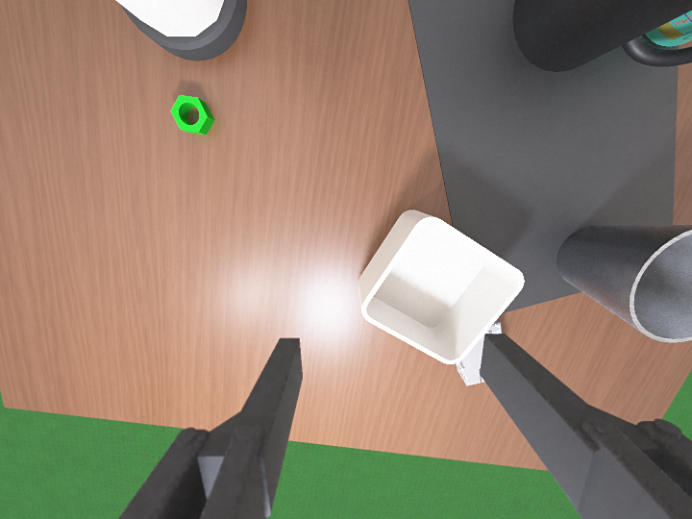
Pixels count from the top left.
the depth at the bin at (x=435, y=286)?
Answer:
Roughly 0.270 metres.
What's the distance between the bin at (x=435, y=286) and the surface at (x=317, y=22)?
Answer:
Roughly 0.252 metres.
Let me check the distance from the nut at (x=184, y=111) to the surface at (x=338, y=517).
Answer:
Roughly 2.248 metres.
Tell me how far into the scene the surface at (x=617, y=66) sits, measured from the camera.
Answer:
Roughly 0.221 metres.
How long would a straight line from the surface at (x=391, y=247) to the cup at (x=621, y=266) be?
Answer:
Roughly 0.167 metres.
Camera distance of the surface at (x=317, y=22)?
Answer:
Roughly 0.212 metres.
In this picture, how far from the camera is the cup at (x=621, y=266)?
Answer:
Roughly 0.195 metres.
